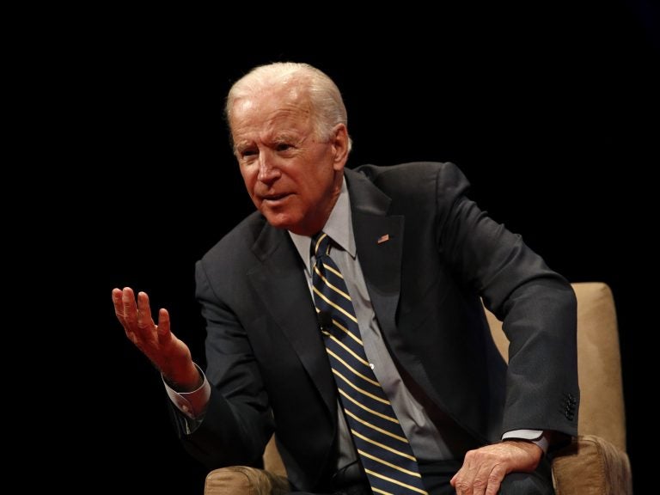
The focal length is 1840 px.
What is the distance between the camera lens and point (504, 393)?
4.89 meters

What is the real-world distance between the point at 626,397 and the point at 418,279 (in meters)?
2.06

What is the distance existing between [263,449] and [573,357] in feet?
3.21

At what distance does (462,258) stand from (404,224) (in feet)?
0.63

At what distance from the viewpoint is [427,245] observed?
4.79m

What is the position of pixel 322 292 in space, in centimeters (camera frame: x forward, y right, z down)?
(484, -2, 12)

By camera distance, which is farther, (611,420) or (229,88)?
(229,88)

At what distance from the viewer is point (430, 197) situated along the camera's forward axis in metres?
4.86

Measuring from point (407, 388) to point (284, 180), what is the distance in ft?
2.02

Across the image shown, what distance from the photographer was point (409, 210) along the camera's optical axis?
4.87 meters

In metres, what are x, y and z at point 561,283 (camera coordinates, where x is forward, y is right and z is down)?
(4.52, 0.57, 0.09)

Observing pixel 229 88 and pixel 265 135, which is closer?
pixel 265 135

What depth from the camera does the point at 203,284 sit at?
5.07 meters

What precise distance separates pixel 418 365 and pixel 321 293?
37cm

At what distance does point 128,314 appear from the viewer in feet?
13.4

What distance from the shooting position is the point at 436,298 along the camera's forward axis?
4730mm

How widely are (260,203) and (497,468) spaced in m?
1.17

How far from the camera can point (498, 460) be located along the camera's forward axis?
386 centimetres

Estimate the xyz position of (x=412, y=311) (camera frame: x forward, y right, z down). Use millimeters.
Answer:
(4715, 210, 164)

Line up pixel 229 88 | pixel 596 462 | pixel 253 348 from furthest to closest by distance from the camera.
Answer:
pixel 229 88 → pixel 253 348 → pixel 596 462

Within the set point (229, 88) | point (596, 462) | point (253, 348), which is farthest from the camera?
point (229, 88)

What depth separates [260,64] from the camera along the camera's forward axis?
6.40 metres

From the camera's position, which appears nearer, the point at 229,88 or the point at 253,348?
the point at 253,348
